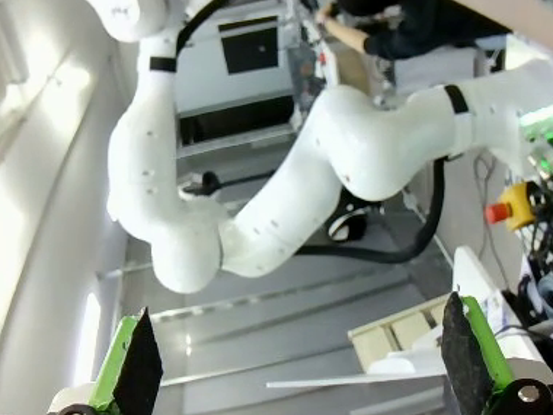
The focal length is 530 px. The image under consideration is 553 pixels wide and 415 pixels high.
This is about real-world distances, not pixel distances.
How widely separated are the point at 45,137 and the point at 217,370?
1.936m

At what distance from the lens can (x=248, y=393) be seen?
336.9cm

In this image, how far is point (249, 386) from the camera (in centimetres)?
341.4

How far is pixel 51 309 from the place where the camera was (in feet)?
9.130

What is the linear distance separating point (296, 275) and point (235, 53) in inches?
68.53

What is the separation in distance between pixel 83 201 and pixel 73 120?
0.620 m

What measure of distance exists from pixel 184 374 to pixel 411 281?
70.14 inches

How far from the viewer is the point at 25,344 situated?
2.422 meters

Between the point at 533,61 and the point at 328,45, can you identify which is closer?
the point at 533,61

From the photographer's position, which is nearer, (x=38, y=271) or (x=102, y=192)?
(x=38, y=271)

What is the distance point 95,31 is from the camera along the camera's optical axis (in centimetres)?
456.4

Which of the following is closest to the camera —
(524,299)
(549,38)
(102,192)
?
(549,38)

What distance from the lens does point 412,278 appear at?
12.732ft

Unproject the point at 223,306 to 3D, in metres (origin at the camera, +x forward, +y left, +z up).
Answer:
(3.901, 0.394, -0.736)

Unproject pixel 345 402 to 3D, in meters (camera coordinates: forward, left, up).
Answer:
(3.221, -0.435, -1.243)

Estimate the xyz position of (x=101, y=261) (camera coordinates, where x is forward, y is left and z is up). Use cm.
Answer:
(362.0, 123.7, -38.7)

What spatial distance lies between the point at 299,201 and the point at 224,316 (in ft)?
10.499

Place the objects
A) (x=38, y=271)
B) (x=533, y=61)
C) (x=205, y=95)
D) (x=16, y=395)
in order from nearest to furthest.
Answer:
(x=533, y=61)
(x=16, y=395)
(x=38, y=271)
(x=205, y=95)

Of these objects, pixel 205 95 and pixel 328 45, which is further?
pixel 205 95

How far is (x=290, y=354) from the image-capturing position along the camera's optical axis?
11.725 ft

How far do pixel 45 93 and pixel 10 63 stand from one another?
435 millimetres

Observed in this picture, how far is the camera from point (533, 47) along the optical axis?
0.805 metres

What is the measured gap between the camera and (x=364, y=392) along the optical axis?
3252 millimetres
